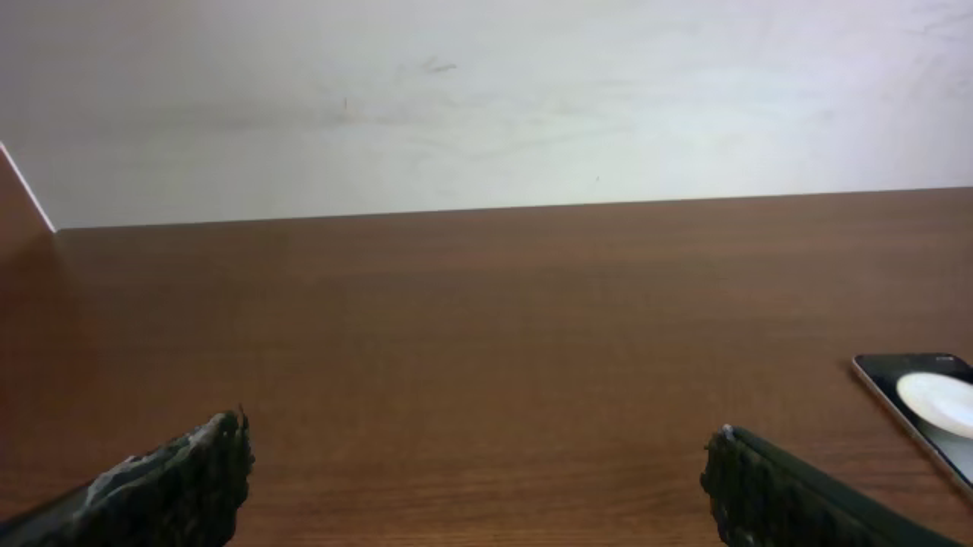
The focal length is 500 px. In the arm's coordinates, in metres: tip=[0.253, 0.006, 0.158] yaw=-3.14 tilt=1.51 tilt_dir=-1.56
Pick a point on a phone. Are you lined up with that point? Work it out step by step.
Phone: at (940, 435)
Where the gripper would land, going straight down: below the image
Offset right in the image ≈ 0.259 m
Offset up in the image ≈ 0.141 m
Image right, in the arm's axes = (cos(yaw), sin(yaw)) = (cos(-3.14), sin(-3.14)) = (-1.000, -0.002)
Image up, in the arm's axes = (-sin(yaw), cos(yaw)) = (0.002, -1.000)
Move = offset right × image right + offset up × image up = 0.259 × (-1.000, -0.002) + 0.141 × (0.002, -1.000) = (-0.259, -0.142) m
New position = tip + move = (0.253, 0.006) + (-0.259, -0.142) = (-0.006, -0.136) m
Length of the move = √((-0.259)² + (-0.142)²) = 0.295 m
Lined up (within 0.02 m)? 0.295 ≥ 0.02, so no
